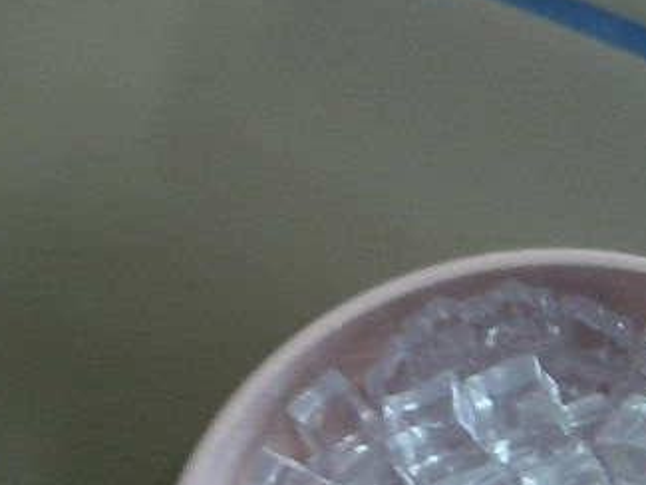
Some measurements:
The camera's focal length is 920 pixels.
Please compare the point at (545,265) and the point at (382,346) and say which is nearer to the camera. Answer in a sentence.
=> The point at (545,265) sits closer.
Range to the point at (104,311)? Answer in a sentence.
=> The point at (104,311) sits about 0.320 meters away.
Estimate how far from the lens the point at (64,289) is. Tell me briefly.
=> Close to 0.319 meters.
In this picture, how far from the camera is the point at (158,321)? Tell me briefly.
=> Approximately 0.321 meters.
is the point at (645,334) closer than 0.6 meters to the camera
=> Yes.
Report the depth value at the point at (215,372). Tell me briefly.
=> Around 0.323 meters.
I want to know how far the point at (158,321) is from the point at (382,346). Tell me briefly.
=> Around 0.082 meters, point to point.
